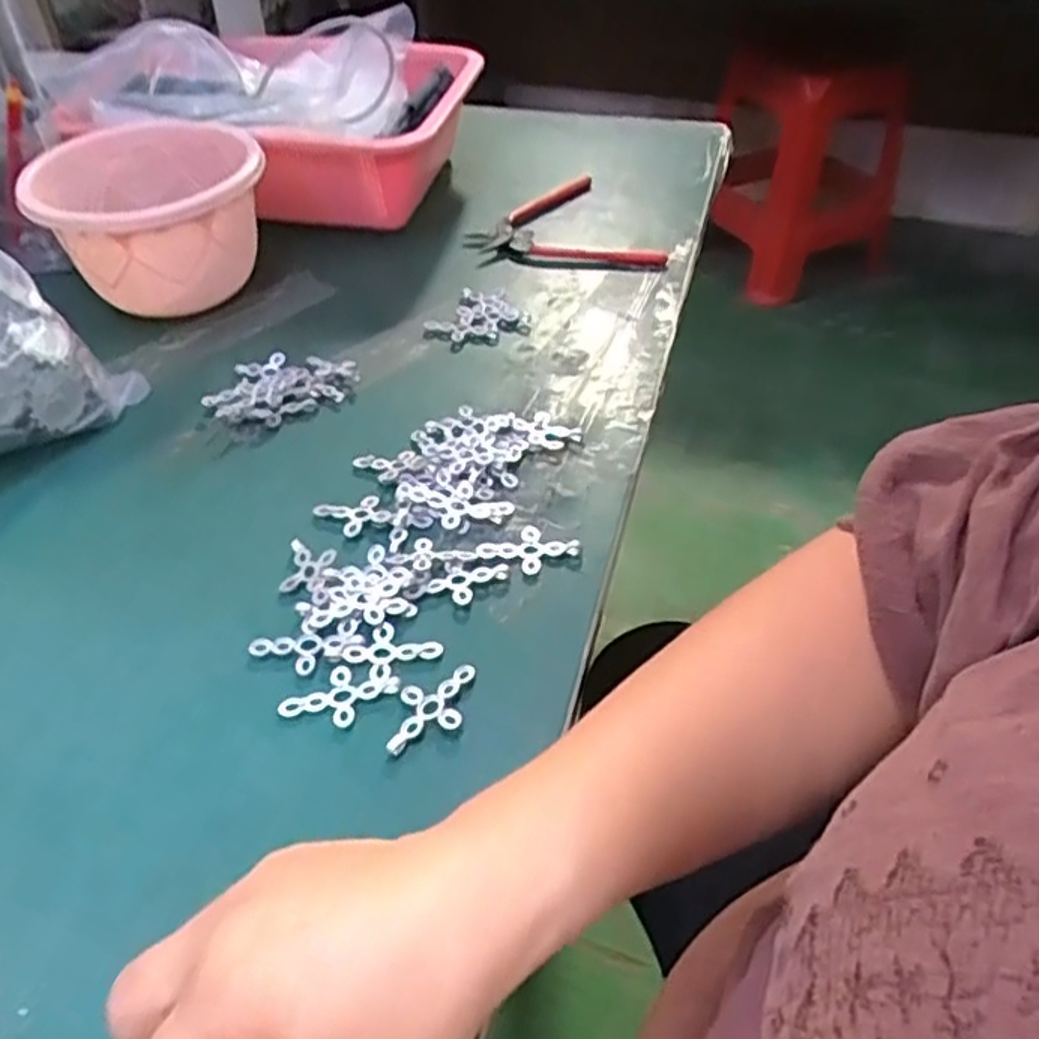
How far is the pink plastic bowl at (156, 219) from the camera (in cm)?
57.6
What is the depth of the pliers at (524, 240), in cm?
65.4
